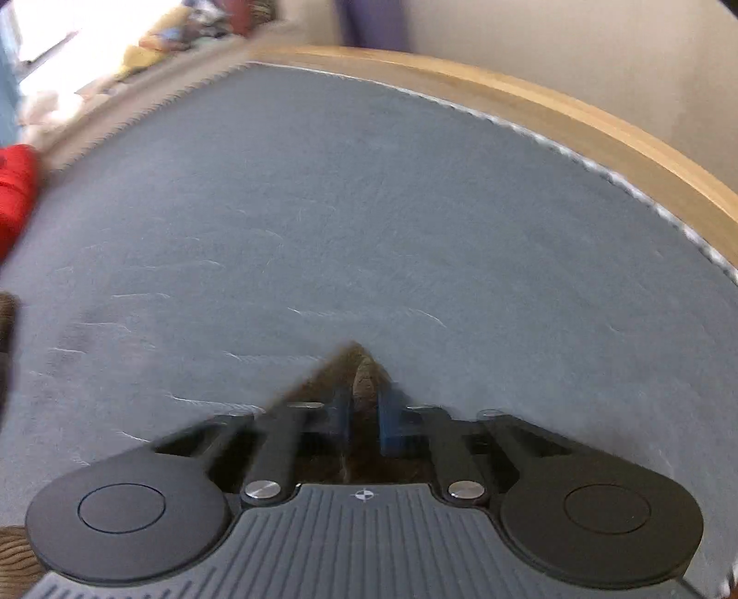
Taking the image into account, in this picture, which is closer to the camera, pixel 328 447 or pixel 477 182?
pixel 328 447

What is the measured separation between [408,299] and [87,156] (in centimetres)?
120.5

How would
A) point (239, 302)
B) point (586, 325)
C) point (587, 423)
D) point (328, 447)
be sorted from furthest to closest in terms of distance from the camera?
1. point (239, 302)
2. point (586, 325)
3. point (587, 423)
4. point (328, 447)

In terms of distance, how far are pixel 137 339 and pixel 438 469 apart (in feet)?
0.887

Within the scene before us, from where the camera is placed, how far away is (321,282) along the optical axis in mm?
248

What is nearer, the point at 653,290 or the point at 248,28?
the point at 653,290

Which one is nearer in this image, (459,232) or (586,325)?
(586,325)

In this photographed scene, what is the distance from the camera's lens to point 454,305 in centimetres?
21.8

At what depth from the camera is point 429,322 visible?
0.699 feet

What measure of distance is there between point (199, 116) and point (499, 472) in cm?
87.2

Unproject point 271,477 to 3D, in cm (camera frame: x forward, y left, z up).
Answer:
(6.1, 1.8, -3.3)

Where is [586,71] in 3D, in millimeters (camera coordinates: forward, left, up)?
(507, -493, 522)

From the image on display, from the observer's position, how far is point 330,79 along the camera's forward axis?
0.619 meters

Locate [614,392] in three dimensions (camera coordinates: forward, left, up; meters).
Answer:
(0.160, -0.147, -0.049)

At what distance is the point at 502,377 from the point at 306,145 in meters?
0.364

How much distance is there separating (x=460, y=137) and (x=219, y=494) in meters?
0.412

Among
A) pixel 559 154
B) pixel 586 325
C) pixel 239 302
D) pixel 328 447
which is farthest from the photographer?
pixel 559 154

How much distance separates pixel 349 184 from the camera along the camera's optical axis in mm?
325

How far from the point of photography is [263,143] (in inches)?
17.22

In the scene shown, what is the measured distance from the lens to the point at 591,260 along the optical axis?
0.729 ft

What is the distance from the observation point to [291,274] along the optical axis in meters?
0.258

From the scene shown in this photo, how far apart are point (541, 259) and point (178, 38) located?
4.951 feet

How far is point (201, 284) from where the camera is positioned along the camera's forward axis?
27.0 centimetres
